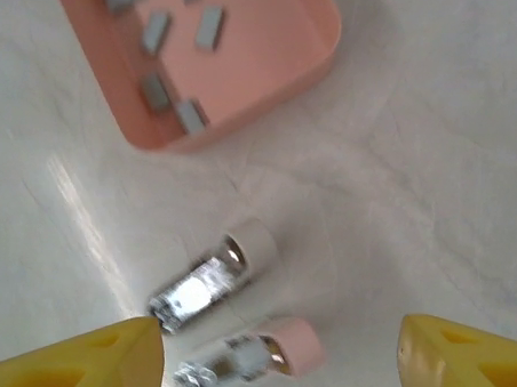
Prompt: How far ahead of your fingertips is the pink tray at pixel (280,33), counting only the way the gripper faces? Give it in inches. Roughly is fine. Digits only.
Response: 9

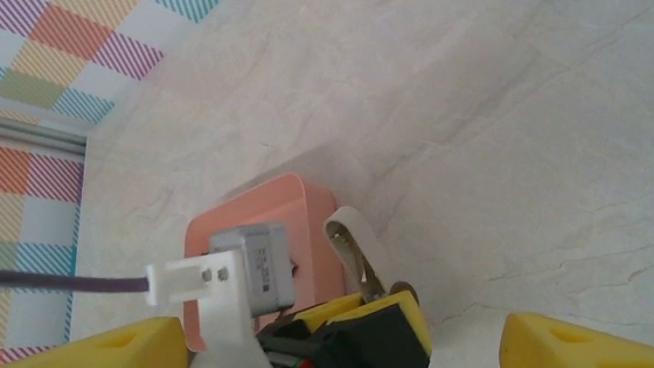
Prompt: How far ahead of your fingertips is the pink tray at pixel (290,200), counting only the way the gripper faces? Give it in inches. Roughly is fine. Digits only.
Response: 12

